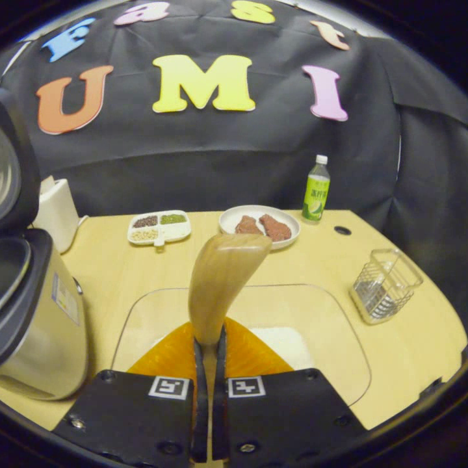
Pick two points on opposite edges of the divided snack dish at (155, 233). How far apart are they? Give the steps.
Actual size ≈ 16.2 cm
Edges: (127, 232), (190, 224)
Size in the image = √((190 − 127)² + (232 − 224)²) = 64 px
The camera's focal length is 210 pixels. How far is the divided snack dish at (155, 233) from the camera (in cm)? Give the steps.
Depth = focal length × actual size ÷ size in the image = 210 × 16.2 ÷ 64 = 53.2 cm
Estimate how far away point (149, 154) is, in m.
0.608
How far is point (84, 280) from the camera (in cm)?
35.0
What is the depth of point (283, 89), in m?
0.515
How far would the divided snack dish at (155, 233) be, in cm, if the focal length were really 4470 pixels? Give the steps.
Depth = focal length × actual size ÷ size in the image = 4470 × 16.2 ÷ 64 = 1131.5 cm
